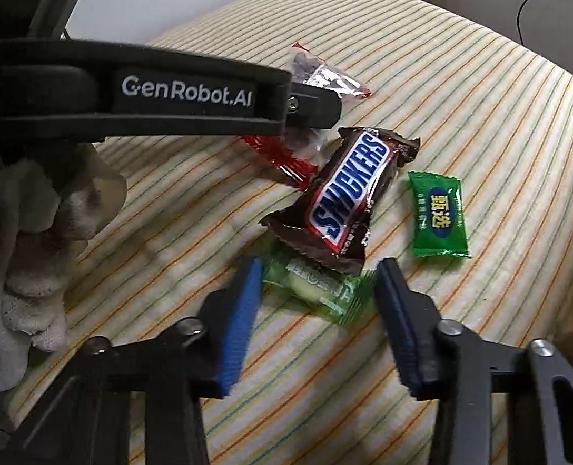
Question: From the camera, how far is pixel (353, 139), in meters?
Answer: 0.14 meters

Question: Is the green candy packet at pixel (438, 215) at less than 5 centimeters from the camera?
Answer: No

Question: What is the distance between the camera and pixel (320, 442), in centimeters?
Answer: 9 centimeters

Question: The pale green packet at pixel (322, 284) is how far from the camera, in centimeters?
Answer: 12 centimeters

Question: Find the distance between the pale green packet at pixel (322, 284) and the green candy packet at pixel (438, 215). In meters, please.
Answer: 0.06 meters

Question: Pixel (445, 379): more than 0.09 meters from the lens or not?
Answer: No

